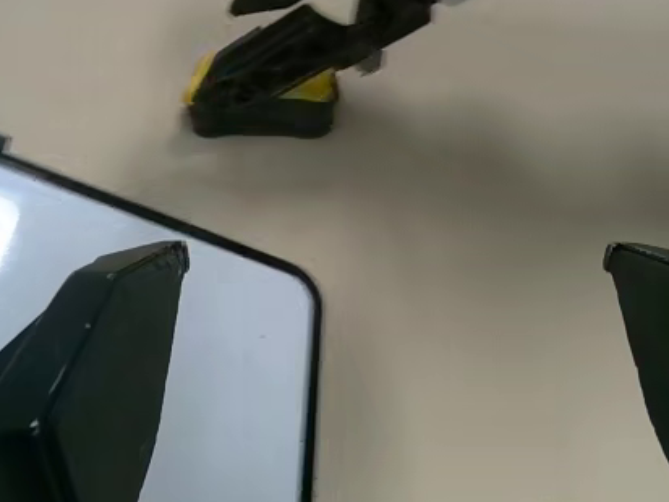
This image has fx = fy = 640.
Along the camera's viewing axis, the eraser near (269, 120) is 28.4 centimeters out.
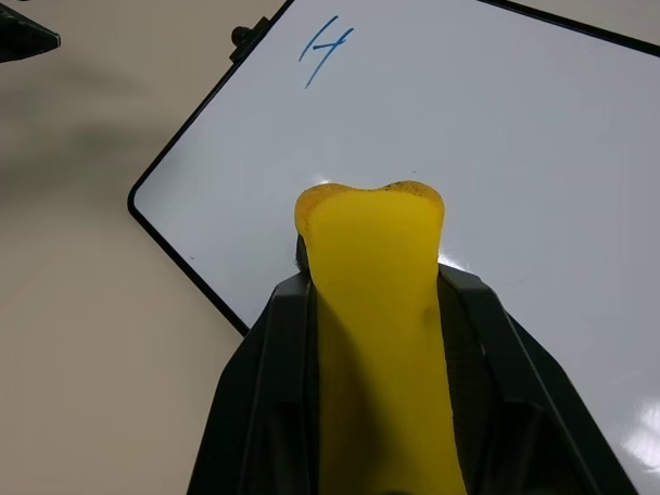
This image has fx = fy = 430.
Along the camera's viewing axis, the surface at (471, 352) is 7.3 centimeters out.
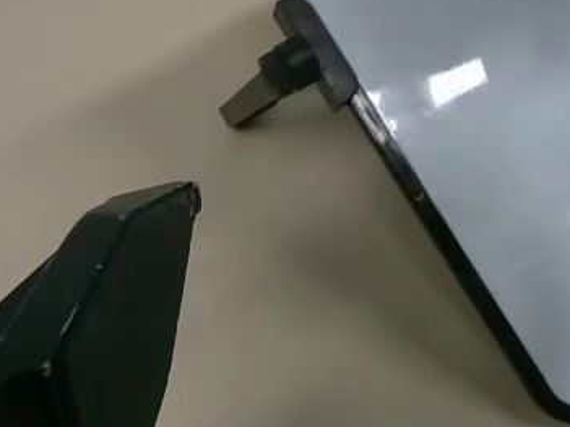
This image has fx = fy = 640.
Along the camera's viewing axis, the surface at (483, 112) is 17.3 centimeters out.
